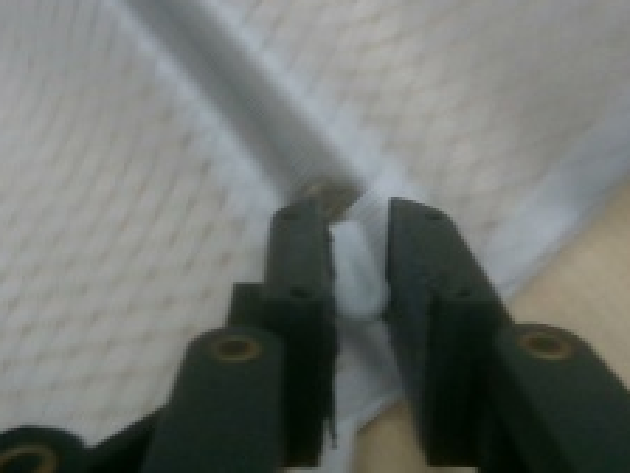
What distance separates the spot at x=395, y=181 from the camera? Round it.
12 cm
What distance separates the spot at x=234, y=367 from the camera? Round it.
7 cm
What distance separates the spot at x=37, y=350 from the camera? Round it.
12 cm
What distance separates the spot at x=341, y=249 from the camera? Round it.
10 cm
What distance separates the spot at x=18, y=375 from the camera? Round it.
12 cm
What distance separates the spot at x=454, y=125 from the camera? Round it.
12 cm
